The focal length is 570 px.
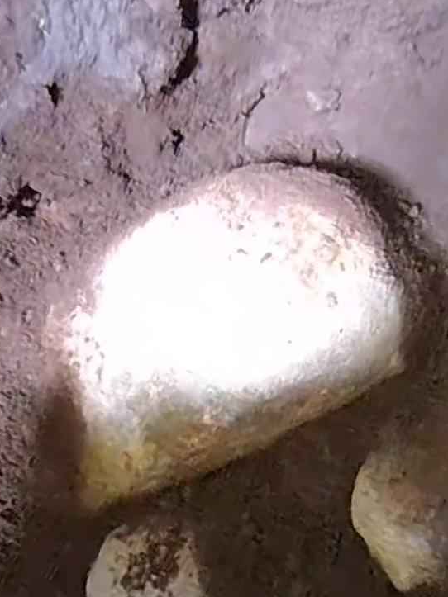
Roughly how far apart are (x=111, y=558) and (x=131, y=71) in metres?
0.400

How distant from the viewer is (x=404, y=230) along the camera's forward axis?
48.0 cm

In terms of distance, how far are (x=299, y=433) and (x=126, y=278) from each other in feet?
0.710

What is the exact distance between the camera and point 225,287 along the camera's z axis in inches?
16.57

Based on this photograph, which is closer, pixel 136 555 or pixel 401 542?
pixel 401 542

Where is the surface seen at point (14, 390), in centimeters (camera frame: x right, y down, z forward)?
(-20.8, 9.1, 56.2)

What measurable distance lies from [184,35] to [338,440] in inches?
14.58

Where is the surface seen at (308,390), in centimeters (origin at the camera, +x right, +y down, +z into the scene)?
(6.4, 7.0, 42.7)

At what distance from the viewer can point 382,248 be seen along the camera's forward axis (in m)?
0.432

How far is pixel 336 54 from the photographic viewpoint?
46.3cm

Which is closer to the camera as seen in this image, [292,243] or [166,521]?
[292,243]

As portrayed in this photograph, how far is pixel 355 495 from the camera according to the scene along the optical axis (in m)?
0.459

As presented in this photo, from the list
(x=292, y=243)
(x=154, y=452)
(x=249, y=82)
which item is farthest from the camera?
(x=249, y=82)

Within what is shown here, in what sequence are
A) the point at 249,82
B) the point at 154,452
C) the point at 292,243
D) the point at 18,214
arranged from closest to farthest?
the point at 292,243
the point at 154,452
the point at 249,82
the point at 18,214

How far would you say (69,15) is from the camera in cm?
42.3

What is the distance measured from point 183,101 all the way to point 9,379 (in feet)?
1.028

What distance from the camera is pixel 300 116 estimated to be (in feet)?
1.699

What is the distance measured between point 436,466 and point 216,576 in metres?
0.218

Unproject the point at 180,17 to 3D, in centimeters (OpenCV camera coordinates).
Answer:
(-3.2, -20.6, 43.2)

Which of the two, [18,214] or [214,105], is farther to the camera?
[18,214]

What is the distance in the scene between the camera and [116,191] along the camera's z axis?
0.552 m

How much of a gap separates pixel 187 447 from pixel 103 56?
1.010 ft

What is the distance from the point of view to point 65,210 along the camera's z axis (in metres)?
0.568
